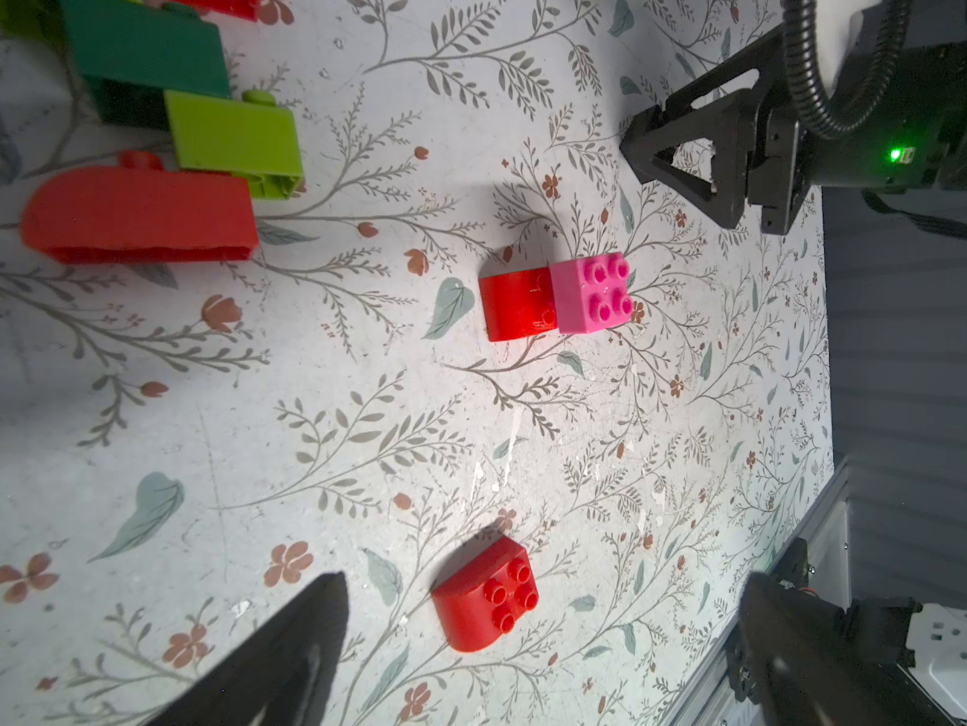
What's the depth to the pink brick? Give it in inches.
7.1
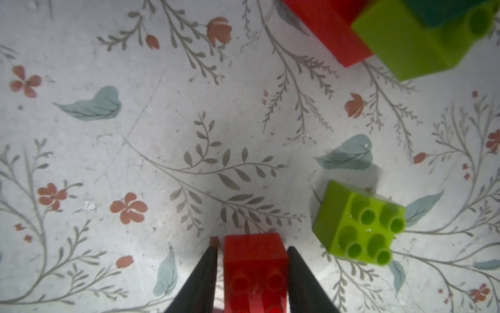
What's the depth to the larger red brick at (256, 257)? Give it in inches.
3.3
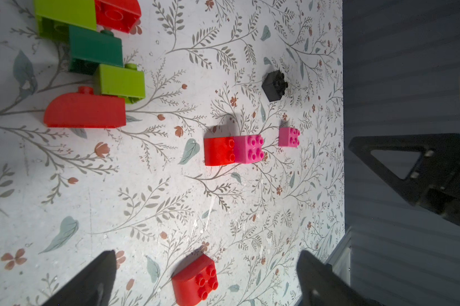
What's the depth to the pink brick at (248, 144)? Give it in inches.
8.7
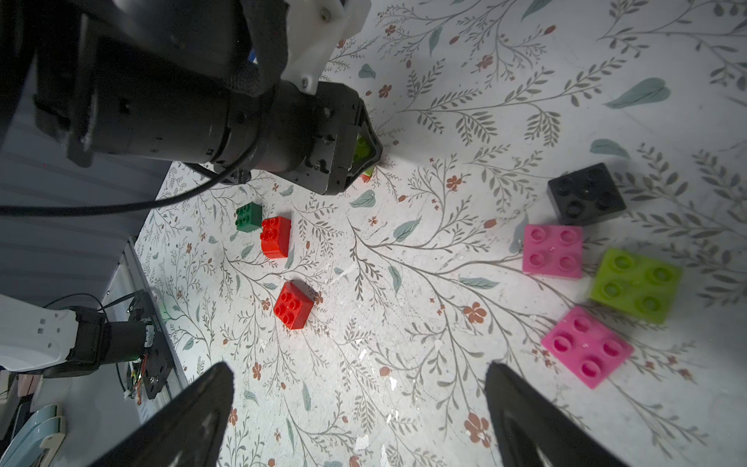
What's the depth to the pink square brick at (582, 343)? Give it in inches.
6.1
